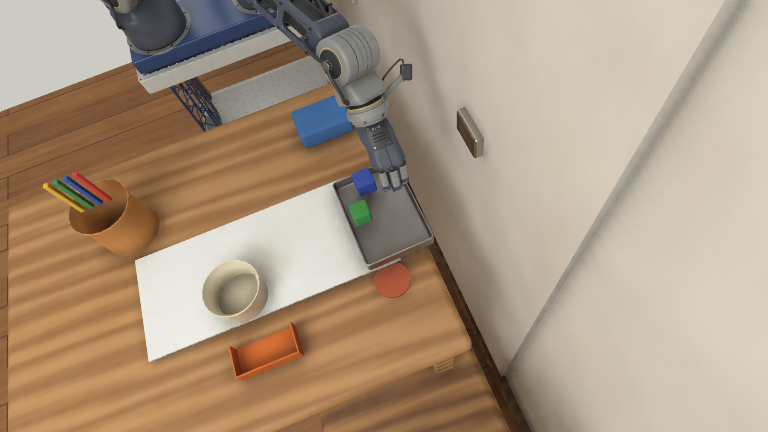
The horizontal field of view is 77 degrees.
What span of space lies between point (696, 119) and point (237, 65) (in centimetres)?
230.8

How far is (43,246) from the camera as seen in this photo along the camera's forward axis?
3.493 feet

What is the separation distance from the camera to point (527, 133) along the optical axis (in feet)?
1.850

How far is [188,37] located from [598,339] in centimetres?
107.3

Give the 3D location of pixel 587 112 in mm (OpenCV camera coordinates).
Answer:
(177, -90, 420)

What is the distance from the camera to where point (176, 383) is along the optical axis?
89.2 centimetres

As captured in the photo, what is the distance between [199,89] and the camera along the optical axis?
178.9 centimetres

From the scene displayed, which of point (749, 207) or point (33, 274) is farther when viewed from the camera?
point (33, 274)

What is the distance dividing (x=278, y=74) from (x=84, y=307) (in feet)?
4.301

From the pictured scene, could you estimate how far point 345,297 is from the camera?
921mm

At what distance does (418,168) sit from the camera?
4.805 feet

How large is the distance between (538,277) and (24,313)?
101.5 centimetres

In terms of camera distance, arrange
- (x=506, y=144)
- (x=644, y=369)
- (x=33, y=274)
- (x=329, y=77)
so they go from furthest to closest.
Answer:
(x=33, y=274) > (x=329, y=77) > (x=506, y=144) > (x=644, y=369)

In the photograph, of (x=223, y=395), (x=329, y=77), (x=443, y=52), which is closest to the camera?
(x=329, y=77)

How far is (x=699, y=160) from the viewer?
13.15 inches

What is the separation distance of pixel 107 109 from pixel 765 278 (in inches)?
102.67

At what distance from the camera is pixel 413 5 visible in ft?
2.692

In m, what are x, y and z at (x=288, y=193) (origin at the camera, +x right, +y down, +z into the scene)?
(-0.205, -0.048, 1.040)

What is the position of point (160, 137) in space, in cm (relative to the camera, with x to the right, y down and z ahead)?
(-101.5, -35.7, 220.0)

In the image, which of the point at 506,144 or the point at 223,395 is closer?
the point at 506,144

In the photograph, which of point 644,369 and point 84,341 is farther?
point 84,341

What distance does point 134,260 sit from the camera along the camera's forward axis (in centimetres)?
101.8

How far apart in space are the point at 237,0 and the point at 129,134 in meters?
1.363
